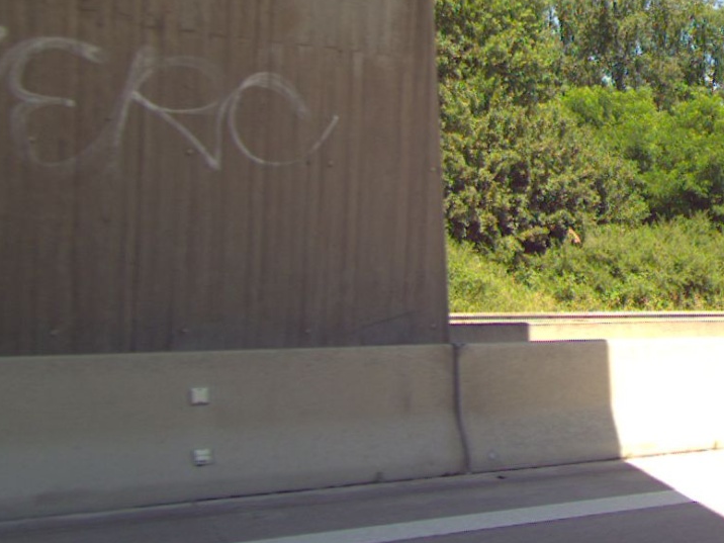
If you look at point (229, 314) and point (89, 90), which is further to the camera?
point (229, 314)

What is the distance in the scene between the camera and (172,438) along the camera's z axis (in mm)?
6411

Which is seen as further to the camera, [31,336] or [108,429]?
[31,336]

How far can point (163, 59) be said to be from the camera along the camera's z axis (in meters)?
7.24

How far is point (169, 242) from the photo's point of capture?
24.1ft

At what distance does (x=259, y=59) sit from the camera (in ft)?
24.3

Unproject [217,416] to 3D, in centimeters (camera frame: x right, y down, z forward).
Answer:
(-86, 86, 650)

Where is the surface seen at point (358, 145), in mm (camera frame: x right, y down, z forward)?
(-9, -923, 7720)

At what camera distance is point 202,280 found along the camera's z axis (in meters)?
7.44

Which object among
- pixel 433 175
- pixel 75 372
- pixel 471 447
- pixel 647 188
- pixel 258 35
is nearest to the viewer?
pixel 75 372

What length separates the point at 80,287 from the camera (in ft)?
23.6

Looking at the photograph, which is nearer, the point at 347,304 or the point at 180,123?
the point at 180,123

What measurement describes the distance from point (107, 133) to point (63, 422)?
1937mm

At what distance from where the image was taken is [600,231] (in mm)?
35429

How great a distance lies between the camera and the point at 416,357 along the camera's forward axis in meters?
7.00

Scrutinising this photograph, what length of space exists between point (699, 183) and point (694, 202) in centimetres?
450

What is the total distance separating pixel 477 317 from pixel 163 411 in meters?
3.99

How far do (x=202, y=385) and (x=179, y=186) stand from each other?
152cm

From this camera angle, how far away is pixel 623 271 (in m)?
34.1

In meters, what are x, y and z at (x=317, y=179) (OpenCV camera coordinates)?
(-0.32, -0.66, 7.60)

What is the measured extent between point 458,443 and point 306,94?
2678mm

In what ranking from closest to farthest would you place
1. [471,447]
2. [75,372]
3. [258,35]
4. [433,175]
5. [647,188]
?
[75,372] < [471,447] < [258,35] < [433,175] < [647,188]

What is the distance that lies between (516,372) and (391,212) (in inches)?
62.0
